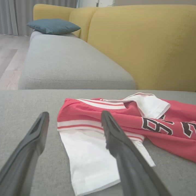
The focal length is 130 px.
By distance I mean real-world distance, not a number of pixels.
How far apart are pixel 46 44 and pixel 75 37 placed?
24.23 inches

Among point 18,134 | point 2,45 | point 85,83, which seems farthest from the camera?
point 2,45

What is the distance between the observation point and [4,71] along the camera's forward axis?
1.20 metres

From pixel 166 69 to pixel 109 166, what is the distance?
577 mm

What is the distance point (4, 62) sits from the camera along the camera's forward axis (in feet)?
4.53

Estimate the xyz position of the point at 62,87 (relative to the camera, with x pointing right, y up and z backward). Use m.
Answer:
(-0.144, 0.045, -0.536)

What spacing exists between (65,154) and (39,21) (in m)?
1.75

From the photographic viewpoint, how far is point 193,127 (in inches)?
10.32

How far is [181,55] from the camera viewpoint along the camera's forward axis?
611 millimetres

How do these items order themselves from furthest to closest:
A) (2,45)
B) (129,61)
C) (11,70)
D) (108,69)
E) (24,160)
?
(2,45) → (11,70) → (129,61) → (108,69) → (24,160)

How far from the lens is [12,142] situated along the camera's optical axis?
0.19m

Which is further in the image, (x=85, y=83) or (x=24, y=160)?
(x=85, y=83)

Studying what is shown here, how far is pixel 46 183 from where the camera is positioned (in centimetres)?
15.6

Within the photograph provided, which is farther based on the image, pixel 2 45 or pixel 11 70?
pixel 2 45

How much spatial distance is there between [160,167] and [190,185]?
0.147 feet

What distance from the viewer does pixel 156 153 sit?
241 millimetres

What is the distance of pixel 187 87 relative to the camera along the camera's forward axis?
2.416 feet

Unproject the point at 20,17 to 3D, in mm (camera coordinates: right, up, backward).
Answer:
(-1749, 1835, -2791)

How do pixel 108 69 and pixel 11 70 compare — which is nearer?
pixel 108 69

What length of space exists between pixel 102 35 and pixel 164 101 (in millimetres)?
982

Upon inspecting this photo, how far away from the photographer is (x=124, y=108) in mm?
265

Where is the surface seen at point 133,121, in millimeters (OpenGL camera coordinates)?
(58, -39, -233)

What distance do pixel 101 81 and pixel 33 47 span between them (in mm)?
582
